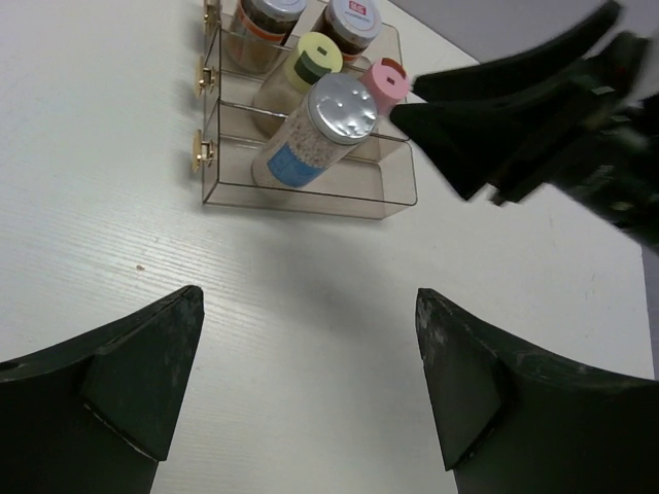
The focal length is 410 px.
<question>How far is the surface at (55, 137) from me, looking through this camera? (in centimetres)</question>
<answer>about 35.4 cm</answer>
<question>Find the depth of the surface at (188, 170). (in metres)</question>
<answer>about 0.404 m</answer>
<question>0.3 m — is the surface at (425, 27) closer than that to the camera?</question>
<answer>no</answer>
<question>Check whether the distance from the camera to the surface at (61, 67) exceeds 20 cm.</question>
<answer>yes</answer>
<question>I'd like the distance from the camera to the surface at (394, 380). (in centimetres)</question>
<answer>about 45.8 cm</answer>
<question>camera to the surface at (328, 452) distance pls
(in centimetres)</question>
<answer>about 40.4 cm</answer>
